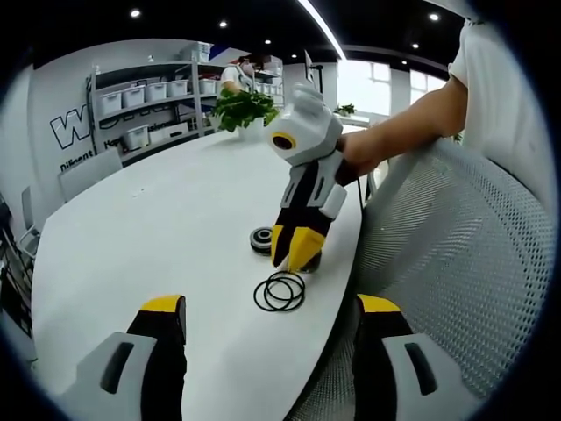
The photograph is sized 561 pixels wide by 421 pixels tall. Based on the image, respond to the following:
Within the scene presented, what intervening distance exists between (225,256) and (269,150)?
0.576 metres

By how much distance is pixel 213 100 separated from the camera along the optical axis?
8.903ft

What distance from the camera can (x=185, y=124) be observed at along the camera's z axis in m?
2.262

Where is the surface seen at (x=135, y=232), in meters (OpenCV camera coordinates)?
(-0.283, 0.038, 0.293)

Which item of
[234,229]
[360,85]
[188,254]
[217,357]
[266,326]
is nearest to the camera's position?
[217,357]

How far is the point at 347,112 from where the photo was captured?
12.525 ft

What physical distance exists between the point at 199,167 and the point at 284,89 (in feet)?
18.111

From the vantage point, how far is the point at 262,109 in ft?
2.704

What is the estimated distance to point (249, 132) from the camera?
2.932 feet

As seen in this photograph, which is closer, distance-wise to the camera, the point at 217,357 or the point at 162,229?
the point at 217,357

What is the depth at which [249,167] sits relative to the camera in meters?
0.560

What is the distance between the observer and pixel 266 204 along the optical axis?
1.178ft

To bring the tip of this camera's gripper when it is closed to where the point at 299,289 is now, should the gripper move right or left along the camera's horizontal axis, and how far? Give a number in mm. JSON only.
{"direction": "right", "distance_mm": 23}

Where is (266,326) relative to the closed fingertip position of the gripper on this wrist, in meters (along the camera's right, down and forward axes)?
(-0.013, 0.054, 0.045)

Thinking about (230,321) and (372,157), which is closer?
(230,321)

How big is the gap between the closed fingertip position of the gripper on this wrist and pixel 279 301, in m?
0.080

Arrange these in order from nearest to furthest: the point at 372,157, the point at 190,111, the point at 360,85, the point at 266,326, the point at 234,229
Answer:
the point at 266,326
the point at 372,157
the point at 234,229
the point at 190,111
the point at 360,85

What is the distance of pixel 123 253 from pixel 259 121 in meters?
0.866

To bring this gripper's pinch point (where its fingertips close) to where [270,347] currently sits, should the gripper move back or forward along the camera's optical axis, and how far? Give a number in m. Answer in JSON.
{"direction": "forward", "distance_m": 0.026}

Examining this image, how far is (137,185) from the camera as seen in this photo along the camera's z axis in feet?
1.701

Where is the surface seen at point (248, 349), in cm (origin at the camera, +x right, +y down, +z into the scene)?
(-2.6, 12.8, 13.9)

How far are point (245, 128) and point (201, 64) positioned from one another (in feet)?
7.292

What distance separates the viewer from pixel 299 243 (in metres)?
0.176

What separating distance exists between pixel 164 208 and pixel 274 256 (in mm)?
306

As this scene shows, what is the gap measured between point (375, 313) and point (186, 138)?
3.066 metres

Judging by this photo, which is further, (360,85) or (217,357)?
(360,85)

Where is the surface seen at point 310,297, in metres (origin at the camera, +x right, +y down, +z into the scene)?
(0.038, 0.093, 0.189)
